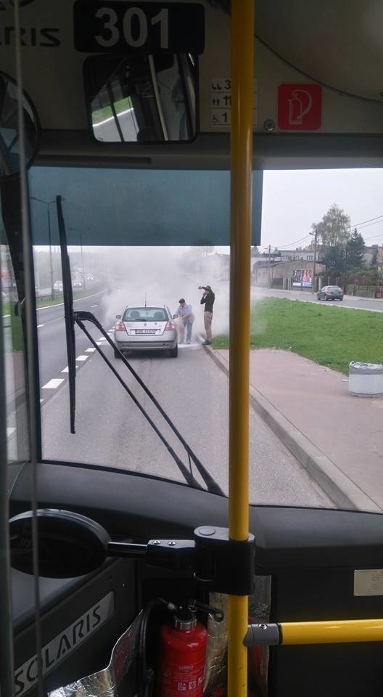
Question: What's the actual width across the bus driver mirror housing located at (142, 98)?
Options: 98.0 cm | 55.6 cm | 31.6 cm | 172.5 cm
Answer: 31.6 cm

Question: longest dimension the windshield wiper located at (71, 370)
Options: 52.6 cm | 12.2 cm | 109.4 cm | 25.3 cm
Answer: 109.4 cm

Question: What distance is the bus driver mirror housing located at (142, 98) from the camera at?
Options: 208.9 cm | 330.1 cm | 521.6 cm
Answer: 208.9 cm

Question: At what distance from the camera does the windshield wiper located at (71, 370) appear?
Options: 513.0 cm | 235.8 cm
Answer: 235.8 cm

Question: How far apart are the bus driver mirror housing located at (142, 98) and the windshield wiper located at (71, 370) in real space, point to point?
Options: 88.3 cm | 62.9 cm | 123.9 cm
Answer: 88.3 cm

